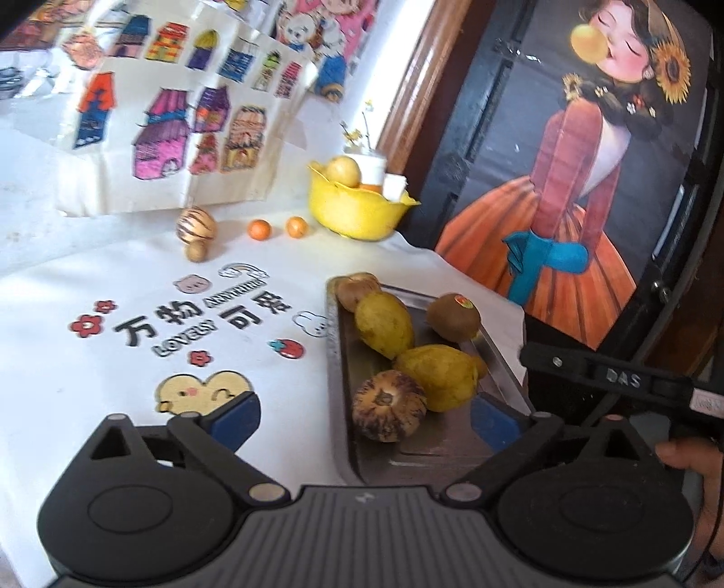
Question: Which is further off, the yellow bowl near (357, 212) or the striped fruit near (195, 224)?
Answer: the yellow bowl

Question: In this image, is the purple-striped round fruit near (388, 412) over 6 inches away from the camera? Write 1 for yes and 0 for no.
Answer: 1

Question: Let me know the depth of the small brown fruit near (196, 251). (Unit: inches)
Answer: 13.4 inches

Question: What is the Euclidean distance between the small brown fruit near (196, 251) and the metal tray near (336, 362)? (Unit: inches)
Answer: 8.3 inches

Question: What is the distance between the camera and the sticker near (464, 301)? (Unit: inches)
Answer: 14.8 inches

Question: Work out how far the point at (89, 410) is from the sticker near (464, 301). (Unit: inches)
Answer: 14.7 inches

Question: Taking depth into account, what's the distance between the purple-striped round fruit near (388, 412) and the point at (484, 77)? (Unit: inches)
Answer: 35.2 inches

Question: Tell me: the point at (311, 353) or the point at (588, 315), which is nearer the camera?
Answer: the point at (311, 353)

